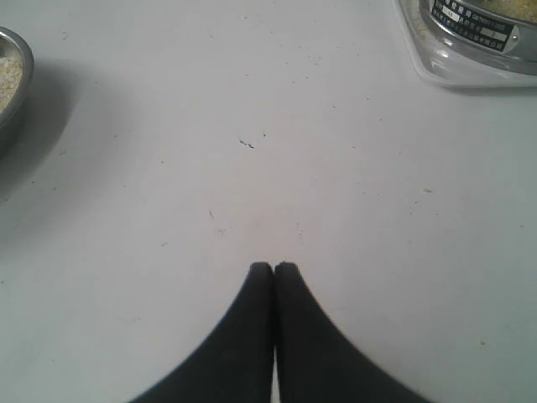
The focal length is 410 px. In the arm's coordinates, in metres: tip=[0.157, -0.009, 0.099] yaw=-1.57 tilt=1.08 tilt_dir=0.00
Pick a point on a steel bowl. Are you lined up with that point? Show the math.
Steel bowl: pixel (13, 46)
Going straight down, the gripper lands at: (268, 395)
Error right in the picture ~ -0.218 m
Error up in the picture ~ 0.267 m
Picture right, in the arm's axes = (cos(yaw), sin(yaw)) = (cos(-1.57), sin(-1.57)) = (0.001, -1.000)
Picture up, in the arm's axes = (-sin(yaw), cos(yaw)) = (1.000, 0.001)
Move = error right * picture right + error up * picture up = -0.218 * (0.001, -1.000) + 0.267 * (1.000, 0.001) = (0.267, 0.218) m
New position = tip + move = (0.157, -0.009) + (0.267, 0.218) = (0.424, 0.209) m
Distance to move = sqrt(0.267**2 + 0.218**2) = 0.345 m
Lined up (within 0.02 m)? 0.345 >= 0.02, so no
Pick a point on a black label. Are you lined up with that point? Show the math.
Black label: pixel (489, 33)
Going straight down, the gripper lands at: (268, 395)
Error right in the picture ~ 0.183 m
Error up in the picture ~ 0.267 m
Picture right, in the arm's axes = (cos(yaw), sin(yaw)) = (cos(-1.57), sin(-1.57)) = (0.001, -1.000)
Picture up, in the arm's axes = (-sin(yaw), cos(yaw)) = (1.000, 0.001)
Move = error right * picture right + error up * picture up = 0.183 * (0.001, -1.000) + 0.267 * (1.000, 0.001) = (0.267, -0.183) m
New position = tip + move = (0.157, -0.009) + (0.267, -0.183) = (0.424, -0.192) m
Distance to move = sqrt(0.267**2 + (-0.183)**2) = 0.324 m
Lined up (within 0.02 m)? 0.324 >= 0.02, so no
